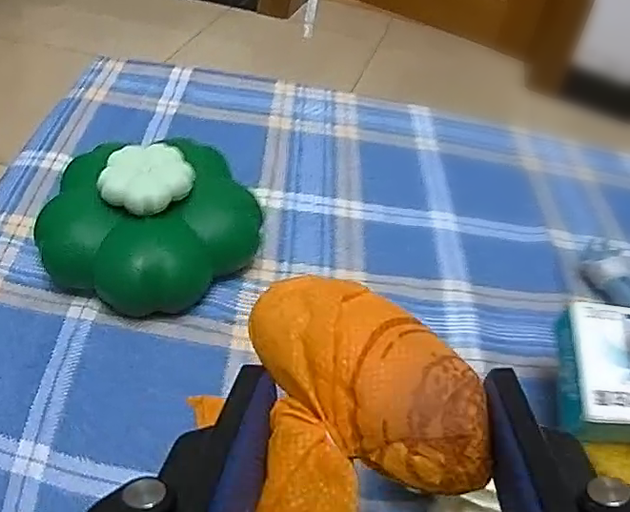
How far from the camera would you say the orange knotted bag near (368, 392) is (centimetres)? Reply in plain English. The orange knotted bag near (368, 392) appears at a camera distance of 11.1 cm.
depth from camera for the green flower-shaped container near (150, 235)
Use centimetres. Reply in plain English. From where the picture was taken, the green flower-shaped container near (150, 235) is about 21.6 cm away.
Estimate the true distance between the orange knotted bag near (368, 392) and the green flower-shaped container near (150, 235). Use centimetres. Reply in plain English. The distance from the orange knotted bag near (368, 392) to the green flower-shaped container near (150, 235) is 13.2 cm.
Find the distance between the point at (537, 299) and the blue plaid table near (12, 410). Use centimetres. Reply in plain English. Between the point at (537, 299) and the blue plaid table near (12, 410), the distance is 22.6 cm.
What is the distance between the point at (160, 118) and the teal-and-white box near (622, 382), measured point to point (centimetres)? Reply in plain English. The actual distance between the point at (160, 118) and the teal-and-white box near (622, 382) is close to 26.7 cm.
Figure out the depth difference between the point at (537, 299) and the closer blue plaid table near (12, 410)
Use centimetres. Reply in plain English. Along the optical axis, the point at (537, 299) is offset behind the blue plaid table near (12, 410) by 7.4 cm.
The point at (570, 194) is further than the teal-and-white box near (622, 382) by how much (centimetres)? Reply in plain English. Behind the teal-and-white box near (622, 382), at a greater camera distance, sits the point at (570, 194), by 14.6 cm.
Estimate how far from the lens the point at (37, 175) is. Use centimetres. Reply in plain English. The point at (37, 175) appears at a camera distance of 26.9 cm.
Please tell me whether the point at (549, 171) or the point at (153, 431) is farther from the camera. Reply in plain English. Checking the point at (549, 171) against the point at (153, 431), the farther from the camera turns out to be the point at (549, 171).
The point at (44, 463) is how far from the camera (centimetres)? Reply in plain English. The point at (44, 463) lies at roughly 17.2 cm from the camera.
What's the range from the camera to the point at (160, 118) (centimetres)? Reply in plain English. The picture puts the point at (160, 118) at a depth of 31.8 cm.
